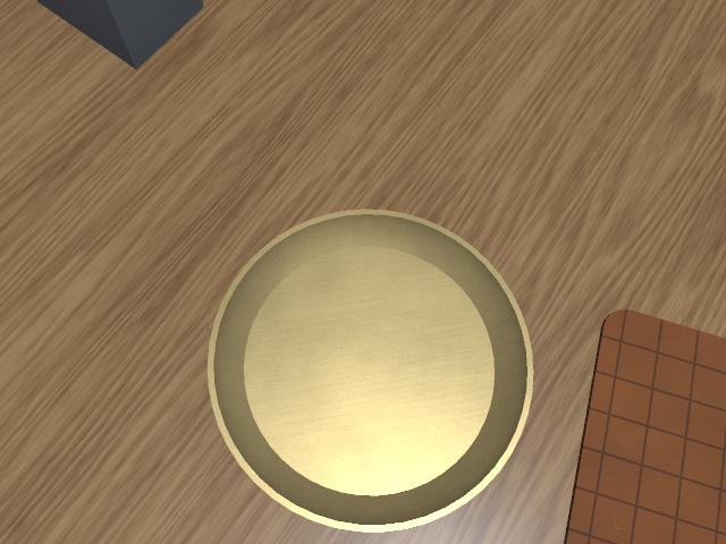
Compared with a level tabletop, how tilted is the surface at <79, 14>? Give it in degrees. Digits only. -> 90
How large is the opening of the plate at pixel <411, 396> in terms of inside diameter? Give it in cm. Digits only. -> 12.9
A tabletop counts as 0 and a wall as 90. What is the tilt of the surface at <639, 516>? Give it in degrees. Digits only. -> 0
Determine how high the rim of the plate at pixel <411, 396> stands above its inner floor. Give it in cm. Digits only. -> 1.3
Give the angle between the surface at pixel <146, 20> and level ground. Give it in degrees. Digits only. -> 90
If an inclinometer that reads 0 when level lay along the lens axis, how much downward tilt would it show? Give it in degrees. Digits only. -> 70
